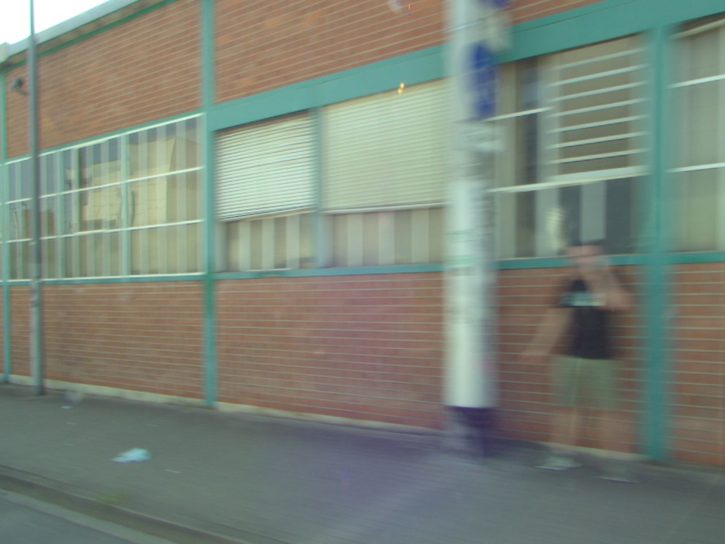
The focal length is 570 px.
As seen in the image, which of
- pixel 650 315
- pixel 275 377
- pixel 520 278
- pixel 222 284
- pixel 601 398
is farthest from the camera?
pixel 222 284

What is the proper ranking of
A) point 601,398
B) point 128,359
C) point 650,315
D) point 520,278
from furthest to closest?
point 128,359, point 520,278, point 650,315, point 601,398

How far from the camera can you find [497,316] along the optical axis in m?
5.09

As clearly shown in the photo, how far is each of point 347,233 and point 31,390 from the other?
19.9ft

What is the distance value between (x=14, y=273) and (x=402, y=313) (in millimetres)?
7623

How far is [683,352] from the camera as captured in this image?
14.2 ft

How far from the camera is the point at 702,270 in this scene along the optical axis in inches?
169

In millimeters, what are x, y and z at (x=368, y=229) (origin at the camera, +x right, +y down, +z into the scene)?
(66, -446, 6234)

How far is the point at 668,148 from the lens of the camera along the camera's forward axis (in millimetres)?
4446

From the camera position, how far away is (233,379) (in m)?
6.86

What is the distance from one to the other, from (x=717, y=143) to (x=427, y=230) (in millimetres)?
2566

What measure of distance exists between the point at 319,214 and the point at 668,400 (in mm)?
3740

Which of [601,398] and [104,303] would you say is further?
[104,303]

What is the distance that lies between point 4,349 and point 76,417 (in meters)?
4.00

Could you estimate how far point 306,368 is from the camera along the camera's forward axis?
6.24m

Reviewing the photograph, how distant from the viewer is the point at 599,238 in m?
4.84

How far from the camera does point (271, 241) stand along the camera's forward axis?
6.76 meters

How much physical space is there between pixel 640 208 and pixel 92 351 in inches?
295

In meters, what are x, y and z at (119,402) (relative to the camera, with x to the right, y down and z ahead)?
(-3.33, 1.72, 7.66)

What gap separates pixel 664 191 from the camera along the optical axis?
4448mm

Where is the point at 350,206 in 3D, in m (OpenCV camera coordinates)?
(-0.13, -0.66, 6.08)

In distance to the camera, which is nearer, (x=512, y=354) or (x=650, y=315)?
(x=650, y=315)

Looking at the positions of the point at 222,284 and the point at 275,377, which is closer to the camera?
the point at 275,377
